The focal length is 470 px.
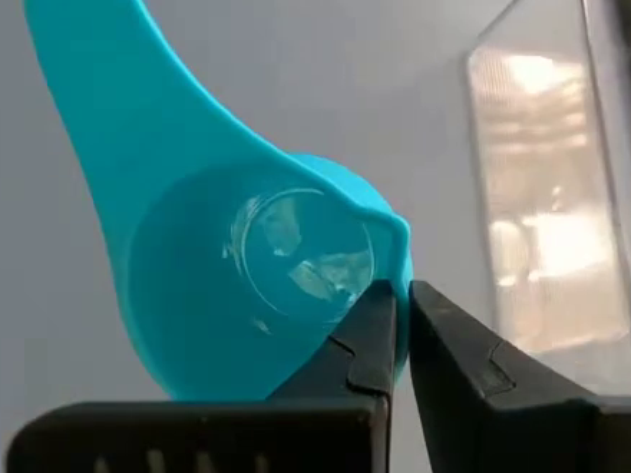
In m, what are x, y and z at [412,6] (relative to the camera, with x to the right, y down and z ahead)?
(0.062, -0.147, 0.292)

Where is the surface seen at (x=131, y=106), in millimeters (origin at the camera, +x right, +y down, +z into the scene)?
(-39, -27, 103)

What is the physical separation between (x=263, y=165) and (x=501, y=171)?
0.767 ft

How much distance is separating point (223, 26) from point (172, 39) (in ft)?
0.088

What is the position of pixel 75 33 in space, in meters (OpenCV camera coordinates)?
(-0.049, -0.042, 0.101)

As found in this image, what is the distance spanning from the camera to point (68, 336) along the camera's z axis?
203 millimetres

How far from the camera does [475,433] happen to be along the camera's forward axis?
0.062 m

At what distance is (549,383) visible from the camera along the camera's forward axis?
0.197 feet

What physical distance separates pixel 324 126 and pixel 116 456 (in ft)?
0.767

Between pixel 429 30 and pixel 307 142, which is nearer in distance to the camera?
pixel 307 142

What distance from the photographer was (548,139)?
0.312 m

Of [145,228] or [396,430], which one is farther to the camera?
[396,430]

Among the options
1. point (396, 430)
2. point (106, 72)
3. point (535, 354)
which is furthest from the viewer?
point (535, 354)

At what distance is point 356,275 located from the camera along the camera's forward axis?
11.7cm

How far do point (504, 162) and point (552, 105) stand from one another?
7.0 cm

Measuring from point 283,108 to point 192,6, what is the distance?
0.220 ft

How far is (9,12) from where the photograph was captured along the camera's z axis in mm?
215

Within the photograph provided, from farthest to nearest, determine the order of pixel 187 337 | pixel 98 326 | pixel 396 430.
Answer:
pixel 396 430 > pixel 98 326 > pixel 187 337

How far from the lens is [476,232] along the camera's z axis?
281 millimetres

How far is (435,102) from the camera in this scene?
0.286 metres

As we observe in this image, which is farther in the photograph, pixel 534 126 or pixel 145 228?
pixel 534 126

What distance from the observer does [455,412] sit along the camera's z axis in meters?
0.070

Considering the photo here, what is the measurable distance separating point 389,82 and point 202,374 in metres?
0.210
